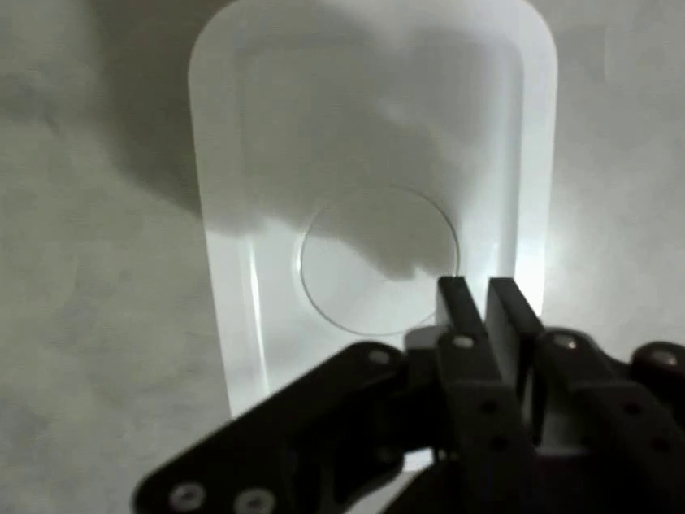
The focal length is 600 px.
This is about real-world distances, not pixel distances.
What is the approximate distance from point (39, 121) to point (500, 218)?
26.1cm

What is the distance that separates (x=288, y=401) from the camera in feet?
0.351

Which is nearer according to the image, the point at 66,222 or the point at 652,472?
the point at 652,472

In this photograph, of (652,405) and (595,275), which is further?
(595,275)

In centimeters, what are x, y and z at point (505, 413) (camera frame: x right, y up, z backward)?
(2.6, -2.5, -9.5)

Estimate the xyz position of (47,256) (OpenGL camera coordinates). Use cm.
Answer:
(-17.0, 0.0, -35.6)

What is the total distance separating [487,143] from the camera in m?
0.177

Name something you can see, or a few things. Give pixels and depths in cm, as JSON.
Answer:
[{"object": "round button", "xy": [359, 279], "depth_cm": 19.0}, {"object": "lid", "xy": [311, 133], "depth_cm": 17.5}]

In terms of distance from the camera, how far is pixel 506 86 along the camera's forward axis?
6.73 inches

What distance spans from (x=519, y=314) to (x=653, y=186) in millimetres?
260

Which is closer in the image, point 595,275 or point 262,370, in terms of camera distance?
point 262,370

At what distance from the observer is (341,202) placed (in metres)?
0.182

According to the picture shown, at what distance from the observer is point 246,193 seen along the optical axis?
181 mm

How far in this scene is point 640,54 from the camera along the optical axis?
32.4cm

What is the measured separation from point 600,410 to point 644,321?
1.086 ft

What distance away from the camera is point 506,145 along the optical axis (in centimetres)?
17.7

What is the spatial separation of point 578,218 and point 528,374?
0.818 ft

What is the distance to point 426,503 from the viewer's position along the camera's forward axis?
0.086 meters
